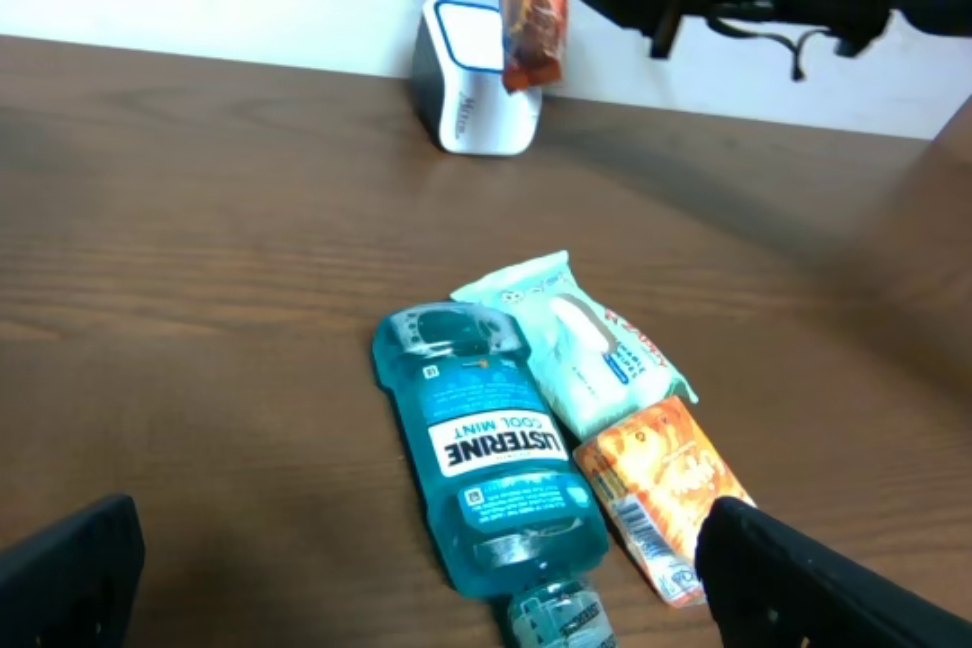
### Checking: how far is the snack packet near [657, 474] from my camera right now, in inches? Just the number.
9.3

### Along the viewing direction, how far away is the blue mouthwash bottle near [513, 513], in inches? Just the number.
8.3

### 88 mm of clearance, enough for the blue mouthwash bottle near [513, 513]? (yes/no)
Yes.

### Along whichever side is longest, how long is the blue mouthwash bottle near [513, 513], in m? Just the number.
0.133

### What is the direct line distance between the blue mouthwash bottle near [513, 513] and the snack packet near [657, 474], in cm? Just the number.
6.9

